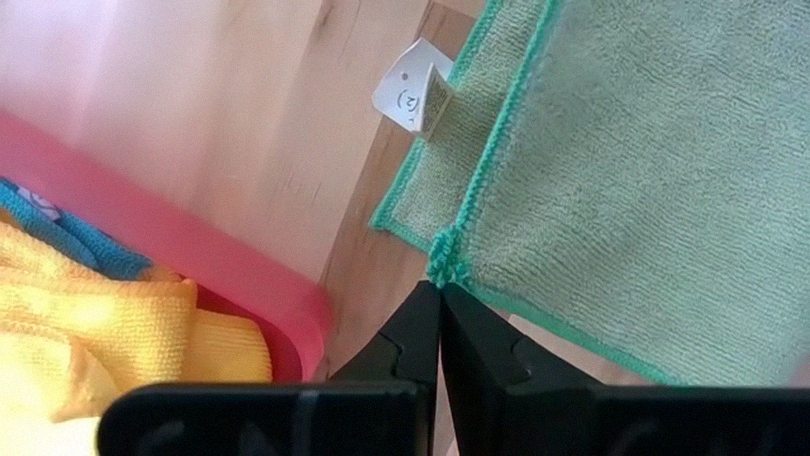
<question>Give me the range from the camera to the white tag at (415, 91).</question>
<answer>18.2 centimeters</answer>
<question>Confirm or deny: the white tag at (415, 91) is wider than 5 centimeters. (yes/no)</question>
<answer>no</answer>
